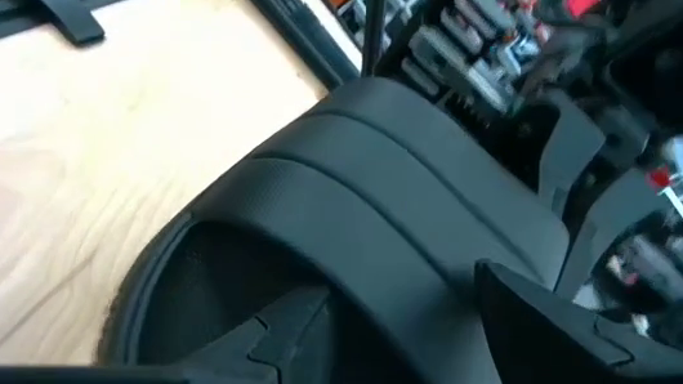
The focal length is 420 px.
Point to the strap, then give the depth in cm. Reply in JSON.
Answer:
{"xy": [471, 253], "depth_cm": 10.8}

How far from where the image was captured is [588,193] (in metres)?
0.146

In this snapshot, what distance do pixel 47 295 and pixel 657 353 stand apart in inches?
9.19

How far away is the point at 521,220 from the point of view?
119 mm

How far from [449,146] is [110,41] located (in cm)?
27.8

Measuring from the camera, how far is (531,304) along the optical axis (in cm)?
7.5

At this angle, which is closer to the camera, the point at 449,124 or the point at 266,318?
the point at 266,318

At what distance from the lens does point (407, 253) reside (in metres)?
0.102

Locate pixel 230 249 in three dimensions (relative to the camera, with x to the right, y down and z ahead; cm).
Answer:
(-3.1, 1.6, 11.6)

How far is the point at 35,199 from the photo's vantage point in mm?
216

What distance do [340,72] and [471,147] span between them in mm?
408

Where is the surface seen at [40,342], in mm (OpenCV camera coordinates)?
(-133, 67, 189)

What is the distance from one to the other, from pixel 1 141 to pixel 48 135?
2.2 cm

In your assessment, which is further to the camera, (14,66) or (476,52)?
(14,66)

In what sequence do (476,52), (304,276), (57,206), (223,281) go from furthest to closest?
(57,206) > (476,52) > (223,281) > (304,276)

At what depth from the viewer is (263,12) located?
0.479m

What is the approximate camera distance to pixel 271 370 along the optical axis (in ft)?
0.182

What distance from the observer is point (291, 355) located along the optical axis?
0.204 feet
